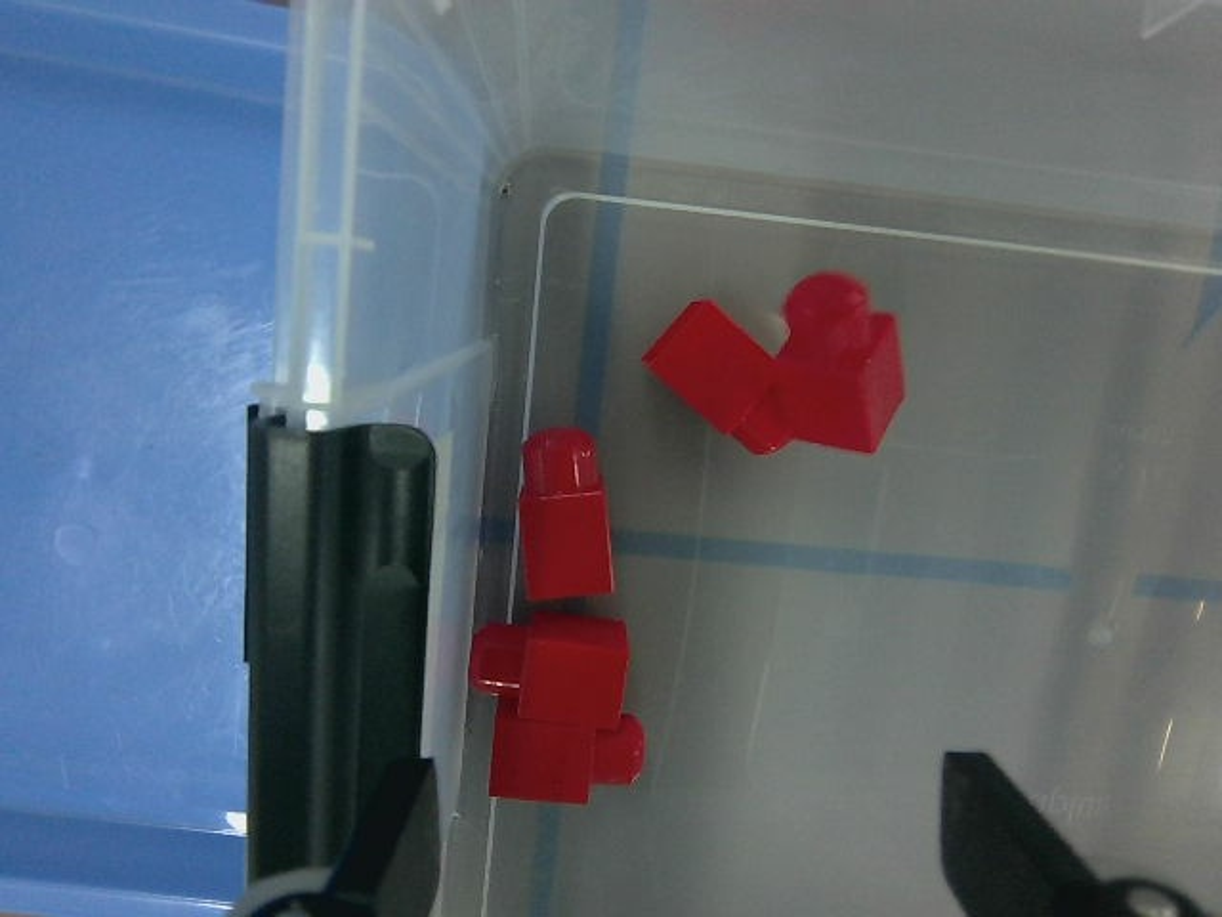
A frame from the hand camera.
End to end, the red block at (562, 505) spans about 6.1 centimeters.
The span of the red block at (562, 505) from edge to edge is 3.0 centimeters.
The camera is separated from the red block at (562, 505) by 30.9 centimeters.
